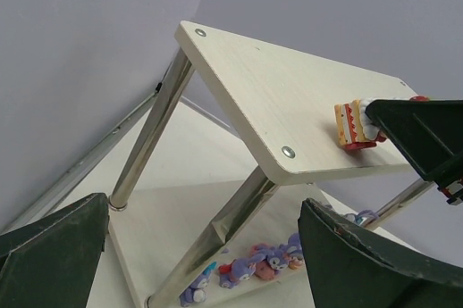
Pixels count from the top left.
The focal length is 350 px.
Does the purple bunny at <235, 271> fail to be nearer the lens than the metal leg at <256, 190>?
yes

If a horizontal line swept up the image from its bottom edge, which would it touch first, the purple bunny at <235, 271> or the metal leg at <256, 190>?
the purple bunny

